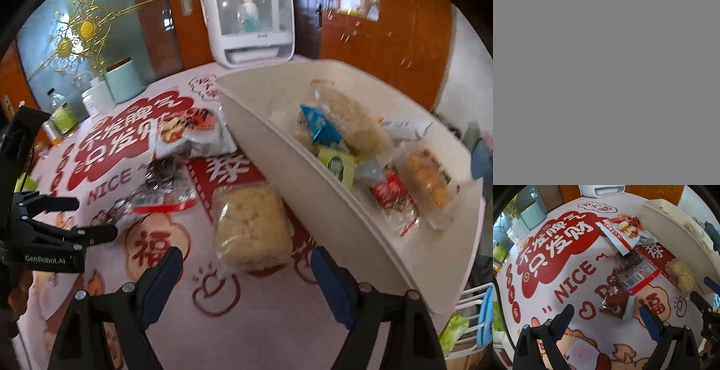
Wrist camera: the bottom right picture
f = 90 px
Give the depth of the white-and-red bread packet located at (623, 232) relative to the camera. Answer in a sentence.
The white-and-red bread packet located at (623, 232) sits about 0.134 metres away.

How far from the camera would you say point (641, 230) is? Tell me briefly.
0.142 metres, roughly.

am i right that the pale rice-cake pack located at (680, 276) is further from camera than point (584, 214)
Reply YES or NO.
NO.

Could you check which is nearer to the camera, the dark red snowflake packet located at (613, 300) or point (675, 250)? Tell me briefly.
Going with the dark red snowflake packet located at (613, 300).

